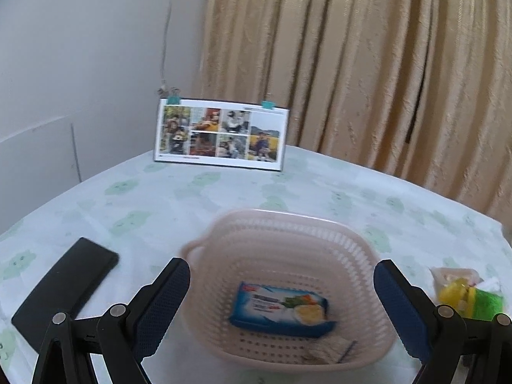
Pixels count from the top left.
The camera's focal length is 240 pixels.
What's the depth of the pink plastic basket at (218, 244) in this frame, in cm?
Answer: 22 centimetres.
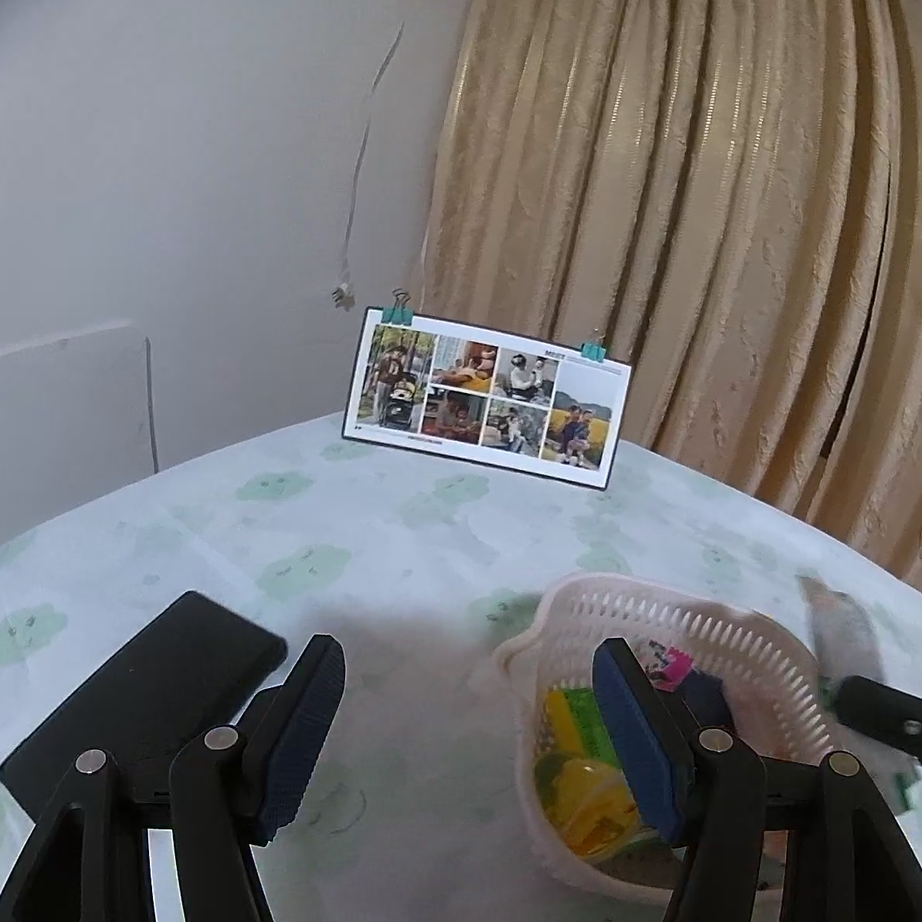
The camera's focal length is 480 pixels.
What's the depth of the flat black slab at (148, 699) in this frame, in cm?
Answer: 18 centimetres.
